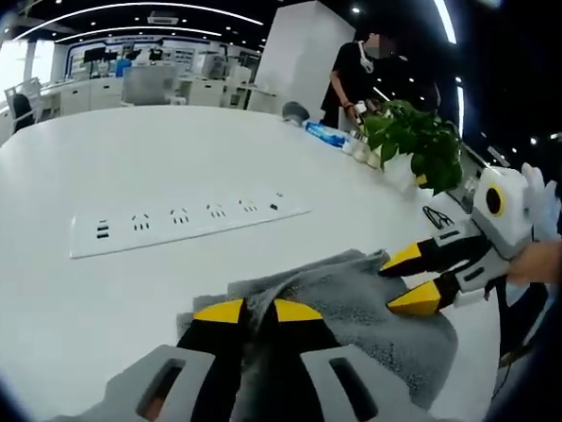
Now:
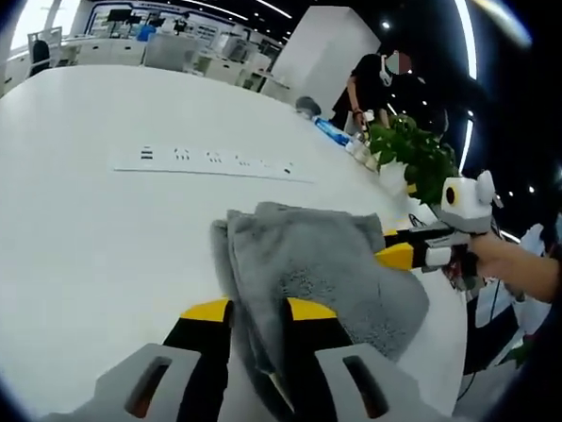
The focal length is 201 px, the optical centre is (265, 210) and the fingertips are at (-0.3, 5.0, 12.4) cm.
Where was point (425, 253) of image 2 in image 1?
[454, 297]
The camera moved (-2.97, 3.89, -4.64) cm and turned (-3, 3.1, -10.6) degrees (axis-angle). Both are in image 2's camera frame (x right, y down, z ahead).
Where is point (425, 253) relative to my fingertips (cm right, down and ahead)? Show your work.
Match in image 1: (454, 297)
Lens distortion: too large to triangulate
Estimated depth ≈ 16.8 cm
Right of the camera ≈ 18.1 cm
Down from the camera ≈ 4.8 cm
Offset = (right, down, depth) - fingertips = (18.1, 4.8, 16.8) - (-0.3, 5.0, 12.4) = (18.4, -0.2, 4.4) cm
Is that point where the fingertips would close? no
